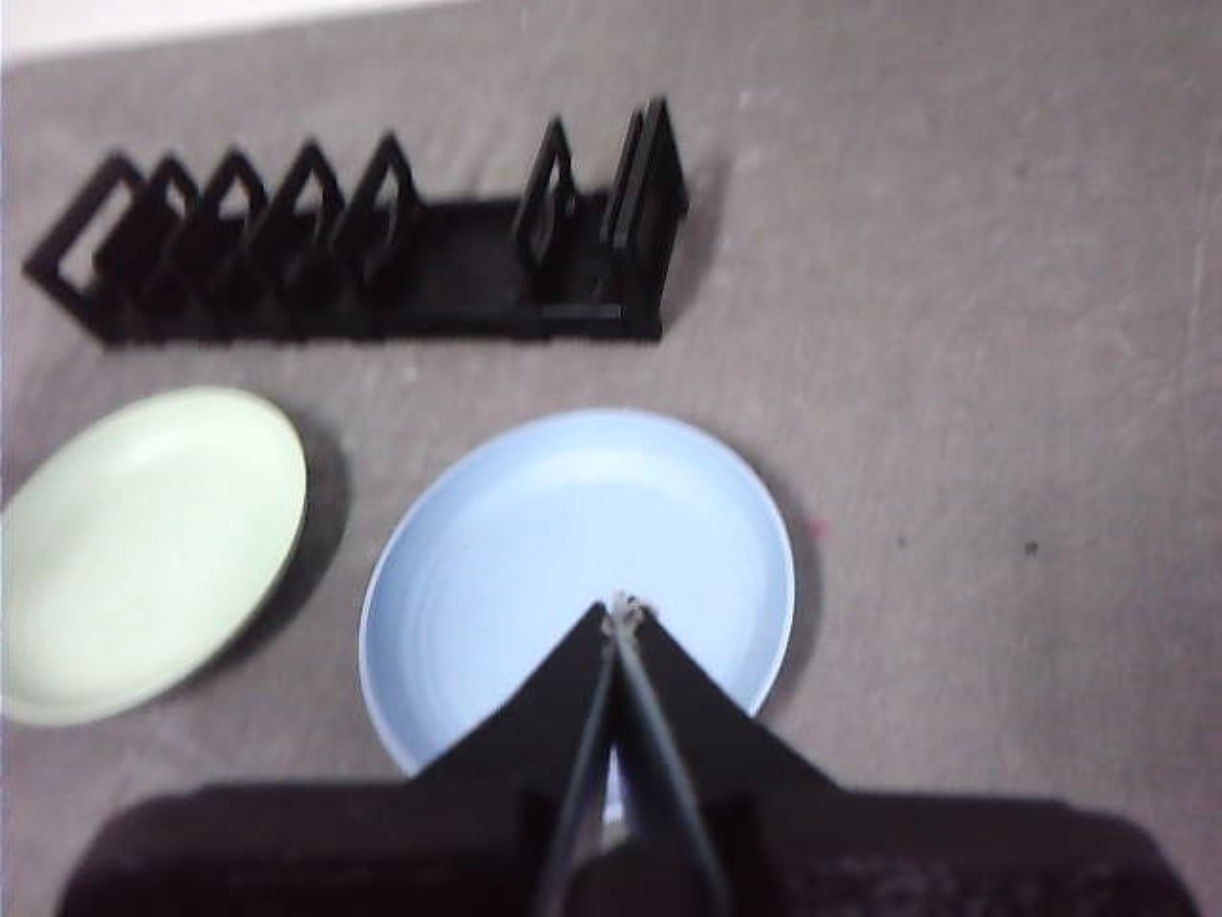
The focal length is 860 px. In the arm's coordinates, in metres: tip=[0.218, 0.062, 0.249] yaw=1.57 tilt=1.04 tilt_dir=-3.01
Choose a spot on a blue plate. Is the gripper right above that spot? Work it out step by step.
Blue plate: at (573, 554)
Spot straight below the gripper: (760, 909)
Gap right in the image ≈ -0.076 m
Gap up in the image ≈ 0.157 m
Image right, in the arm's axes = (cos(yaw), sin(yaw)) = (cos(1.57), sin(1.57)) = (0.001, 1.000)
Image up, in the arm's axes = (-sin(yaw), cos(yaw)) = (-1.000, 0.001)
Move = gap right × image right + gap up × image up = -0.076 × (0.001, 1.000) + 0.157 × (-1.000, 0.001) = (-0.157, -0.076) m
New position = tip + move = (0.218, 0.062) + (-0.157, -0.076) = (0.061, -0.014) m
Length of the move = √((-0.157)² + (-0.076)²) = 0.174 m
Lined up (within 0.02 m)? 0.174 ≥ 0.02, so no
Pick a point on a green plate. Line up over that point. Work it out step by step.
Green plate: at (142, 547)
Spot straight below the gripper: (760, 909)
Gap right in the image ≈ -0.328 m
Gap up in the image ≈ 0.193 m
Image right, in the arm's axes = (cos(yaw), sin(yaw)) = (cos(1.57), sin(1.57)) = (0.001, 1.000)
Image up, in the arm's axes = (-sin(yaw), cos(yaw)) = (-1.000, 0.001)
Move = gap right × image right + gap up × image up = -0.328 × (0.001, 1.000) + 0.193 × (-1.000, 0.001) = (-0.193, -0.328) m
New position = tip + move = (0.218, 0.062) + (-0.193, -0.328) = (0.025, -0.266) m
Length of the move = √((-0.193)² + (-0.328)²) = 0.381 m
Lined up to begin with (within 0.02 m)? 0.381 ≥ 0.02, so no
